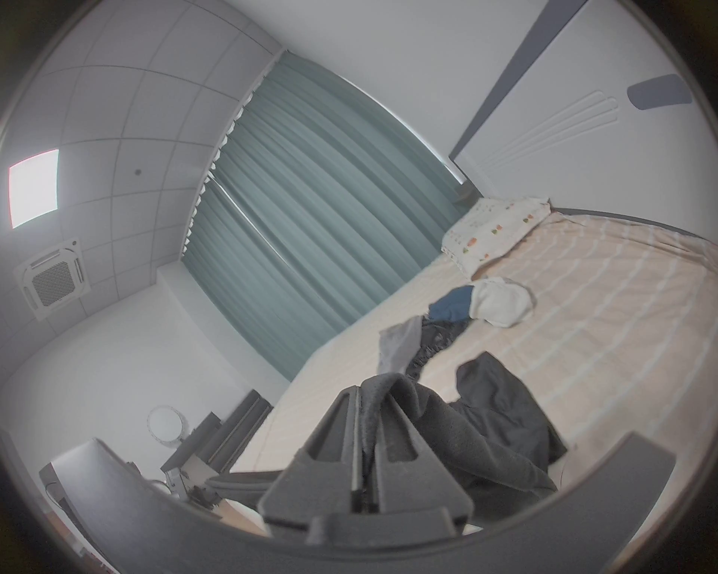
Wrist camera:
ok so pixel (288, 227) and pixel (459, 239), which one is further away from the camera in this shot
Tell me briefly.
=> Farther: pixel (288, 227)
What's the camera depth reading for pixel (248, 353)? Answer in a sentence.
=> Pixel (248, 353) sits about 2.62 metres away.
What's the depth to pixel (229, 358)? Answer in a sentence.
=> The depth is 2.37 metres.
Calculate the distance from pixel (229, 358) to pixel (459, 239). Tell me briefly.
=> approx 3.06 metres
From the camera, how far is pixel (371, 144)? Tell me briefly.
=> Close to 1.39 metres.
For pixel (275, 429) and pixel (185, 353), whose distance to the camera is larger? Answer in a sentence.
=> Pixel (185, 353) sits farther back.
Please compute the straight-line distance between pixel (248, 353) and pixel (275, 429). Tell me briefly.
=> 2.10 metres or so.
